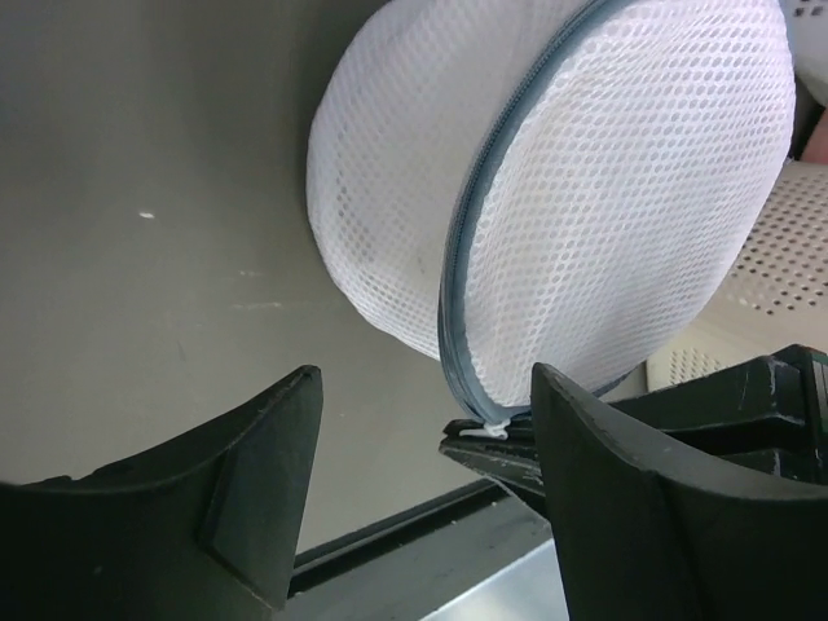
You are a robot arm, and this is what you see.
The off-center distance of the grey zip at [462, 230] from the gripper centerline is 1 centimeter to the right.
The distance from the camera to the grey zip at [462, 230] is 14 centimeters.
